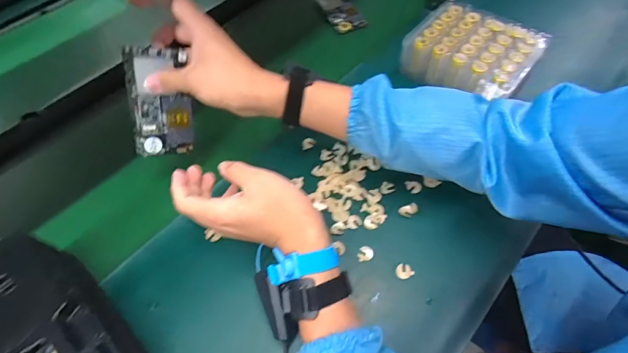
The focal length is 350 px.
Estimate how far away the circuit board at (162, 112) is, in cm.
41.2
